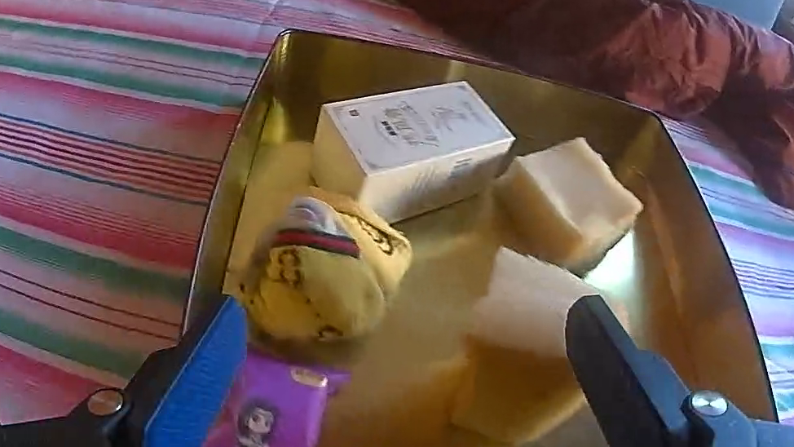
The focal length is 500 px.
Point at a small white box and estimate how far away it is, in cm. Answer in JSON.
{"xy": [409, 153], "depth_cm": 24.1}
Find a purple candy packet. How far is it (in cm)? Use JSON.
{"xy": [264, 433], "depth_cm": 15.6}
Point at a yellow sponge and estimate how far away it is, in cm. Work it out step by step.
Position in the image: (563, 197)
Edges: (523, 155), (606, 251)
Size in the image = √((606 − 523)² + (251 − 155)²) = 127 px
True size ≈ 7.0 cm
Depth = focal length × true size / size in the image = 500 × 7.0 / 127 = 27.6 cm
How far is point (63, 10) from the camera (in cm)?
33.0
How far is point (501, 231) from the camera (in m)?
0.29
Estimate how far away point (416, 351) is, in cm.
22.8
